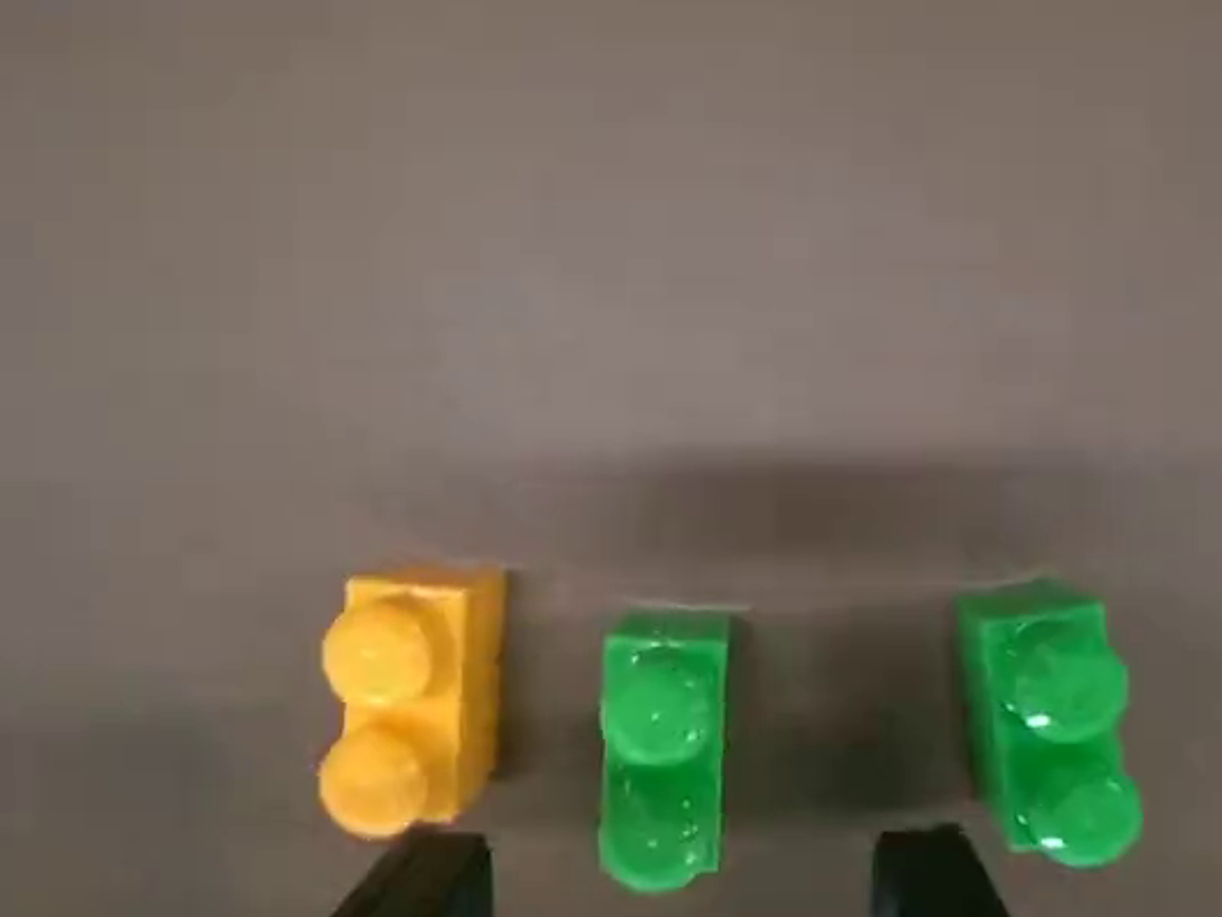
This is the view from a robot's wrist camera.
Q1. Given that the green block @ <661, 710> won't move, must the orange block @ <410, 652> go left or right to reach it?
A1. Right

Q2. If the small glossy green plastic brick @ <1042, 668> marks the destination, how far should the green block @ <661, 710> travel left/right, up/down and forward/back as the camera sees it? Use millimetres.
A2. 89mm right / 10mm up / 0mm forward

